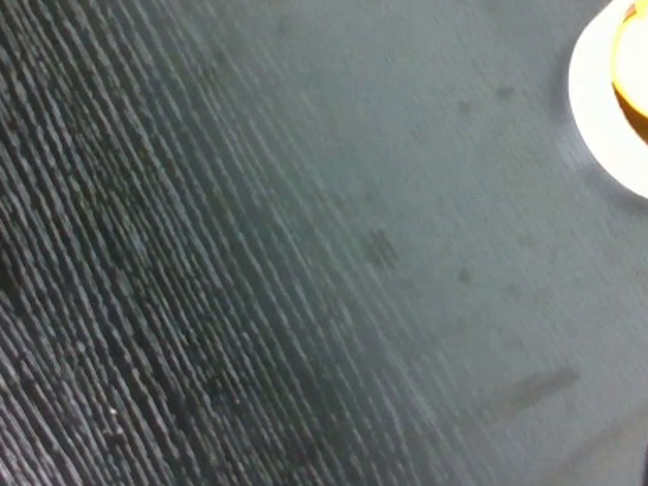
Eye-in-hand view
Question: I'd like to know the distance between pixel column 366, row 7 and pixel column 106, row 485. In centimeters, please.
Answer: 19.7 cm

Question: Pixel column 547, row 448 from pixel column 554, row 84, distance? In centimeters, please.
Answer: 14.0 cm

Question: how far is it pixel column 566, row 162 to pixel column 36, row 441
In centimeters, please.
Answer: 21.9 cm

